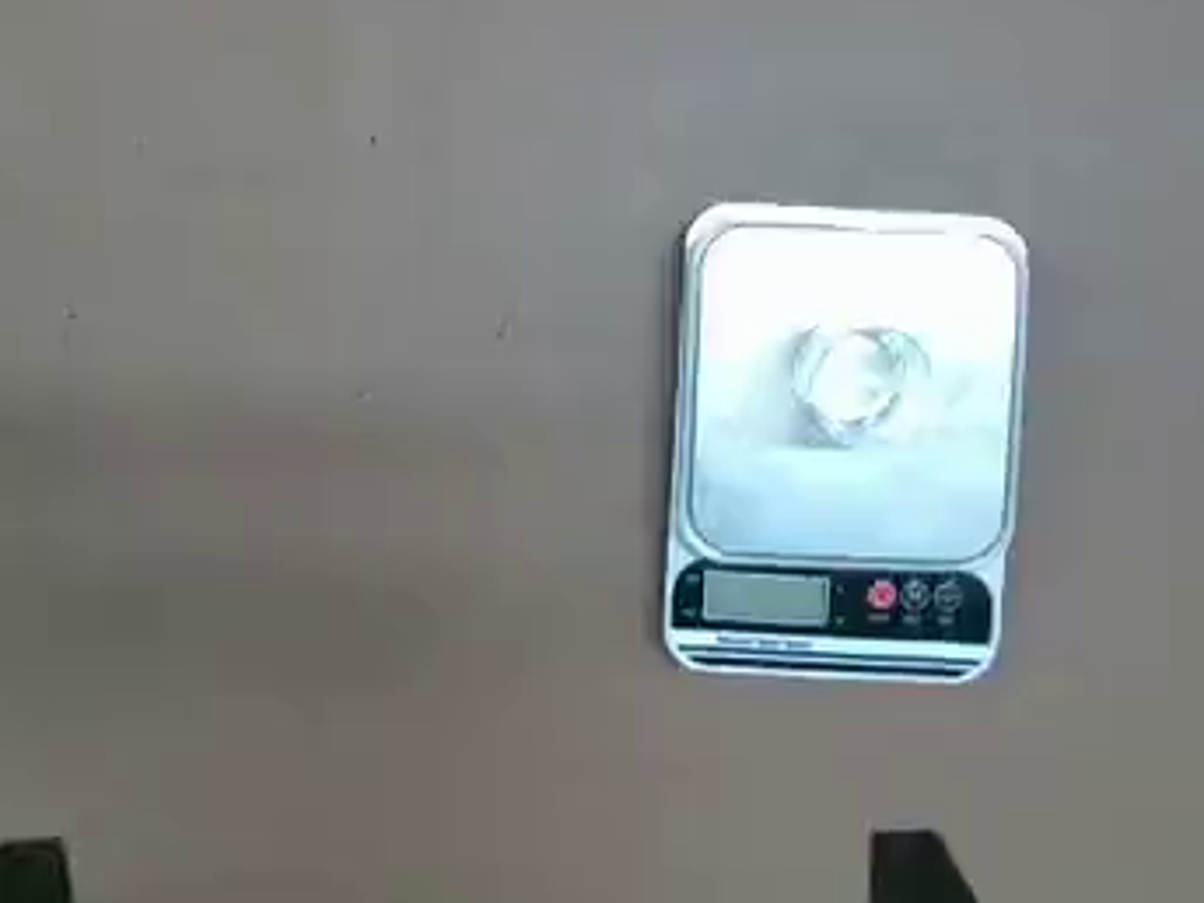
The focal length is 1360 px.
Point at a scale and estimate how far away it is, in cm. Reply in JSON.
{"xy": [848, 523], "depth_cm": 57.4}
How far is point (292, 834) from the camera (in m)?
0.61
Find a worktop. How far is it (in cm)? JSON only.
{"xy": [313, 677], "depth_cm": 61.0}
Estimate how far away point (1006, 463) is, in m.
0.57
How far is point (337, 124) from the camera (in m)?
0.59
